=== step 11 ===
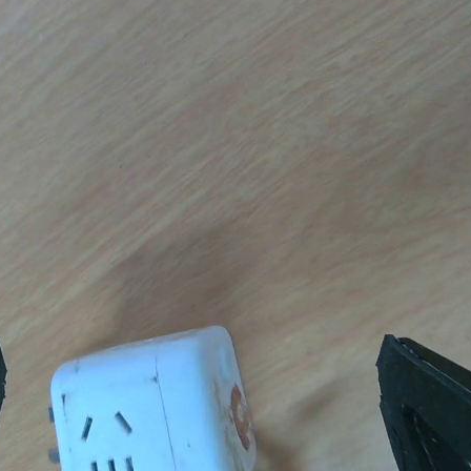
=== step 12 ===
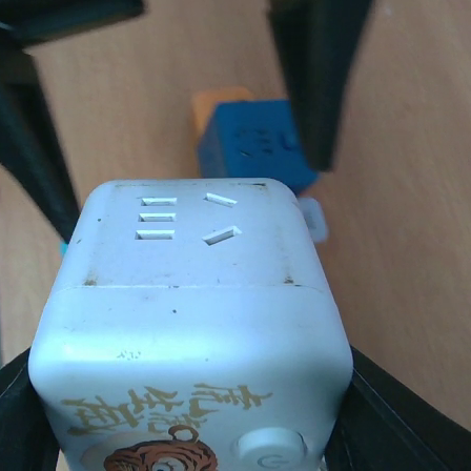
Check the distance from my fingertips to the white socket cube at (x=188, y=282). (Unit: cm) About 2.8 centimeters
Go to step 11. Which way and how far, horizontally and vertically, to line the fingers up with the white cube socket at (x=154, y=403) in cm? 1.1 centimeters to the left, 3.8 centimeters down
